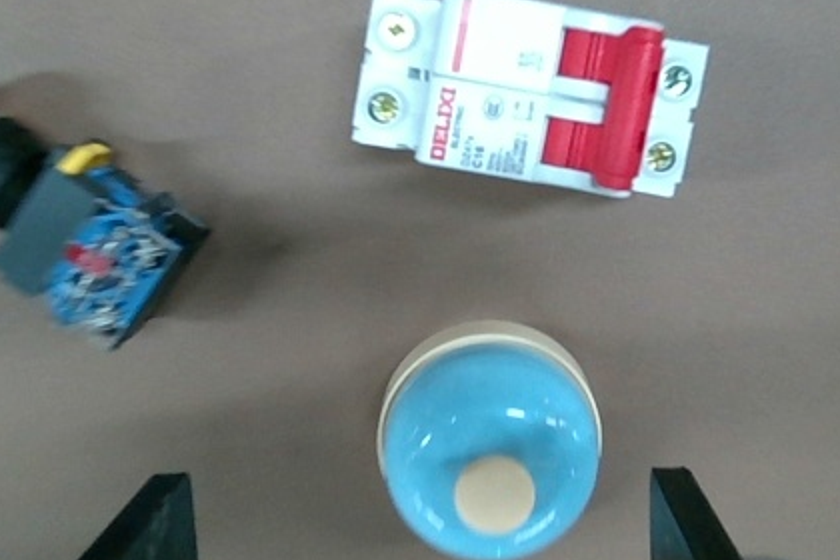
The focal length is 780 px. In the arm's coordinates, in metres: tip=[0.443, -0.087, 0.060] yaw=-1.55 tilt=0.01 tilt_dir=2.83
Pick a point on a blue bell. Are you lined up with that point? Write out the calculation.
Blue bell: at (489, 471)
Going straight down, the gripper lands at: (428, 429)
Offset right in the image ≈ 0.015 m
Offset up in the image ≈ -0.010 m
Image right, in the arm's axes = (cos(yaw), sin(yaw)) = (cos(-1.55), sin(-1.55)) = (0.021, -1.000)
Image up, in the arm's axes = (-sin(yaw), cos(yaw)) = (1.000, 0.021)
Move = offset right × image right + offset up × image up = 0.015 × (0.021, -1.000) + (-0.010) × (1.000, 0.021) = (-0.010, -0.015) m
New position = tip + move = (0.443, -0.087) + (-0.010, -0.015) = (0.433, -0.102) m
Length of the move = √((-0.010)² + (-0.015)²) = 0.018 m
Lined up (within 0.02 m)? 0.018 < 0.02, so yes
